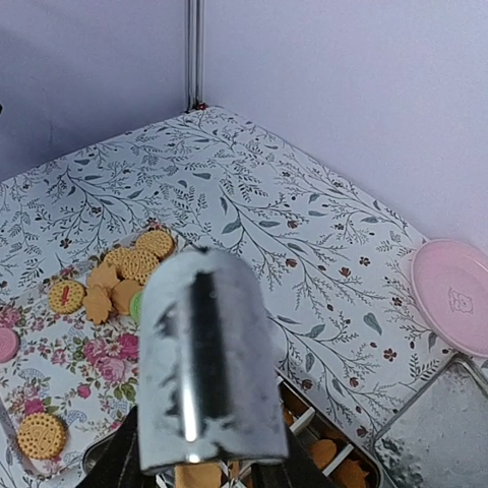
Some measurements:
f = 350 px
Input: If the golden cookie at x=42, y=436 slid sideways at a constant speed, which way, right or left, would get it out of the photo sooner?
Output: left
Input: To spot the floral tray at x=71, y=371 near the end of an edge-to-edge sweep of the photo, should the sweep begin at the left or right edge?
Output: right
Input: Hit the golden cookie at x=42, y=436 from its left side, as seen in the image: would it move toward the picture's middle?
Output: yes
